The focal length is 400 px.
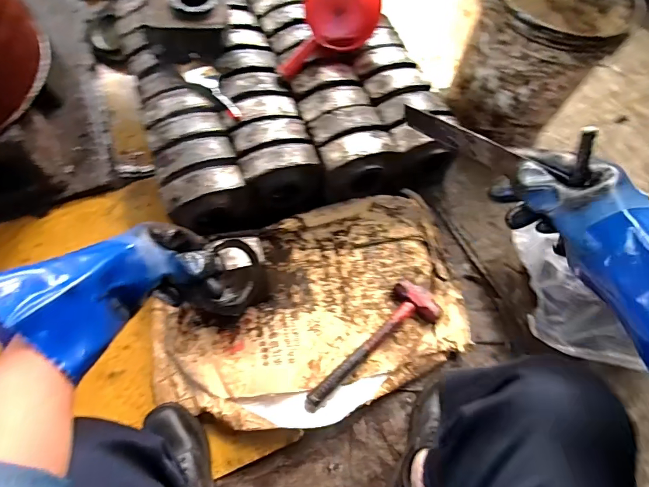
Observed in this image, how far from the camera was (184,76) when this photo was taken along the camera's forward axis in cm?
81.7

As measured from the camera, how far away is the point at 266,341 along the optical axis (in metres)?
0.776

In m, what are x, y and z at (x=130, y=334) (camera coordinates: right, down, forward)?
(-0.391, 0.183, 0.804)

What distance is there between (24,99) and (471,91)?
92.3 centimetres

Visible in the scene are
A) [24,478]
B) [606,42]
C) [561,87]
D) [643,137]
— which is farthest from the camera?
[643,137]

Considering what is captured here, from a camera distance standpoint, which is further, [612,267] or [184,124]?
[184,124]

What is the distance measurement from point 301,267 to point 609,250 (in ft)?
1.982

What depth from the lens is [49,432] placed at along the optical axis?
291mm

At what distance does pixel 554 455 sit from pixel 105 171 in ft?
3.185

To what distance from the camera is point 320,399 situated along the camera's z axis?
72.5 centimetres

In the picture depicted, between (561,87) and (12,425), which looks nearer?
(12,425)

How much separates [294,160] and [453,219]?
40.1 cm

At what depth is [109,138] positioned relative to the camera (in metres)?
0.947

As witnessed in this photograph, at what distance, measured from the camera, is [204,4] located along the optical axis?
2.653 ft

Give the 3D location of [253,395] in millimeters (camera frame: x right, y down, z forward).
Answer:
(-128, 274, 723)

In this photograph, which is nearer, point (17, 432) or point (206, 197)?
point (17, 432)

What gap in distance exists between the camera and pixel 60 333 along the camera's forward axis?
0.314m

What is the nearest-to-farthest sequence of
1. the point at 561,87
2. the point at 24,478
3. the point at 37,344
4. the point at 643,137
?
the point at 24,478 → the point at 37,344 → the point at 561,87 → the point at 643,137

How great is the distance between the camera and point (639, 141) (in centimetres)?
101.7

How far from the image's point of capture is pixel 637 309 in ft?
0.993

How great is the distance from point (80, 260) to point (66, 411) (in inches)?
4.75

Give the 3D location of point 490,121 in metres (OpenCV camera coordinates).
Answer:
(0.388, -0.285, 0.925)

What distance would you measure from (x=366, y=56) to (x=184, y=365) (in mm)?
764
